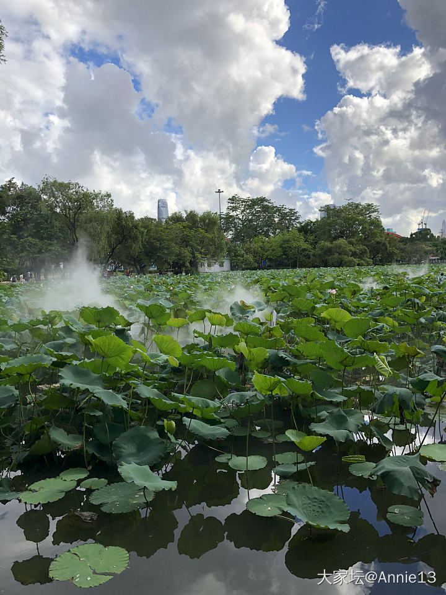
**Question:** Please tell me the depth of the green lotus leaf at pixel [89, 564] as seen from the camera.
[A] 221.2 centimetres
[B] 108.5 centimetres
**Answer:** [A]

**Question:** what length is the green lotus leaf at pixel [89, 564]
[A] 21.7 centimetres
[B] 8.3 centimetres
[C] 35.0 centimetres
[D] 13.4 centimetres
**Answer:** [C]

